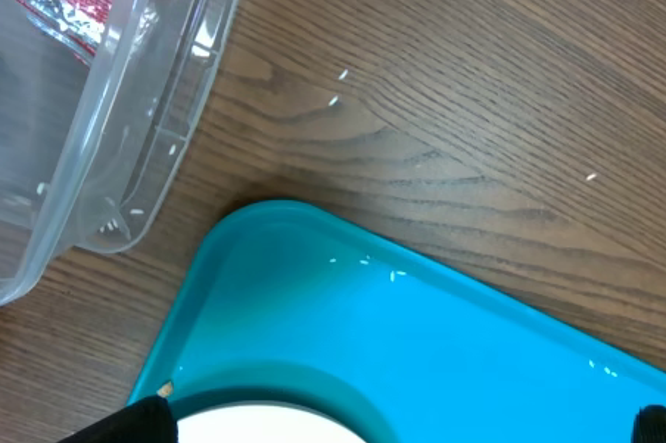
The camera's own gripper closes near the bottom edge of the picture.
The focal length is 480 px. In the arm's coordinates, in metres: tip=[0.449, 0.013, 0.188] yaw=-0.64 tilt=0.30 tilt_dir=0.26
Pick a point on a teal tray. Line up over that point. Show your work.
Teal tray: pixel (323, 321)
Spot straight below the gripper: (342, 243)
Offset right in the picture ≈ -0.012 m
Offset up in the picture ≈ -0.048 m
Picture right, in the arm's axes = (cos(yaw), sin(yaw)) = (cos(-0.64), sin(-0.64)) = (0.802, -0.597)
Picture up, in the arm's axes = (-sin(yaw), cos(yaw)) = (0.597, 0.802)
Move = offset right × picture right + offset up × picture up = -0.012 × (0.802, -0.597) + (-0.048) × (0.597, 0.802) = (-0.038, -0.031) m
Target = tip + move = (0.449, 0.013) + (-0.038, -0.031) = (0.411, -0.018) m
Length of the move = √((-0.038)² + (-0.031)²) = 0.049 m
Lined up before the move (within 0.02 m)? 0.049 ≥ 0.02, so no
